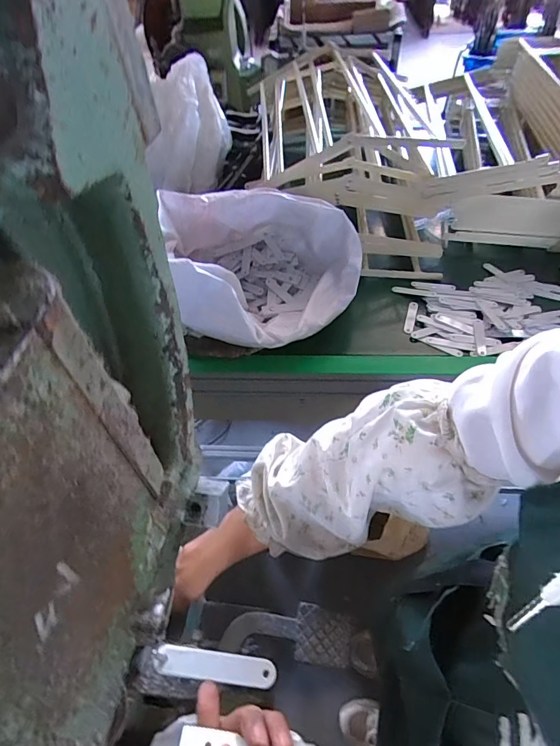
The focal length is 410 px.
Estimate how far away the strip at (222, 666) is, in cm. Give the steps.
Edge pixels: (152, 658), (277, 676)
Actual size ≈ 9.3 cm
Apparent size = √((277 - 152)² + (676 - 658)²) = 126 px
Depth = focal length · actual size / apparent size = 410 · 9.3 / 126 = 30.3 cm
